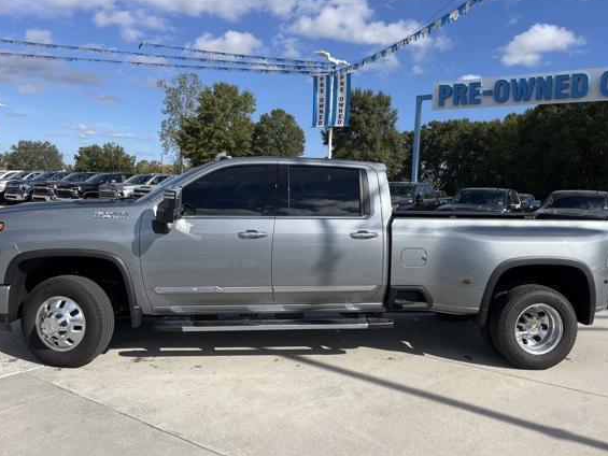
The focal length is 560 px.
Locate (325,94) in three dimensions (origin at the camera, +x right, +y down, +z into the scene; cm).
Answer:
(90, -559, 2317)

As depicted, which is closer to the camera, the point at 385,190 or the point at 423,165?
the point at 385,190

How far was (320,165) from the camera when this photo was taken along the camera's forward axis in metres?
5.14

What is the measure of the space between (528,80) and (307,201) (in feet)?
68.9

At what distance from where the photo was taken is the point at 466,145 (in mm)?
68015

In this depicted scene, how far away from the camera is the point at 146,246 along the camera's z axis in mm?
4723

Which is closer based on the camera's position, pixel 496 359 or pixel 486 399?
pixel 486 399

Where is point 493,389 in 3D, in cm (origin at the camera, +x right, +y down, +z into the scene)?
(154, 131, 453)

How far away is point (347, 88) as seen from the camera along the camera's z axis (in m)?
23.1

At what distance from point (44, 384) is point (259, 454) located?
2.09 m

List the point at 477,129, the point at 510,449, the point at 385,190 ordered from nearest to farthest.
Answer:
1. the point at 510,449
2. the point at 385,190
3. the point at 477,129

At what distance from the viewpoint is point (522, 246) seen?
490 centimetres

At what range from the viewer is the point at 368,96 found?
55.5 m

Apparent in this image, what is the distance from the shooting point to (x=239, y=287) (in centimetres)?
485

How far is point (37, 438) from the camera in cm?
363

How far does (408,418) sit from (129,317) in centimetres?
289

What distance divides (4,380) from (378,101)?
5392cm

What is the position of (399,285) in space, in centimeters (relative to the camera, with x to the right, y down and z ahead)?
(86, 52, 501)

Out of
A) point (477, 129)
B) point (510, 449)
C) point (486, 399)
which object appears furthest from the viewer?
point (477, 129)

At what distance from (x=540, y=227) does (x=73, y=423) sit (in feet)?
13.3

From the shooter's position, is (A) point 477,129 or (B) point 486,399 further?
(A) point 477,129

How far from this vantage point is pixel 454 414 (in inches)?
159

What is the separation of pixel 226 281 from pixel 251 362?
83 centimetres
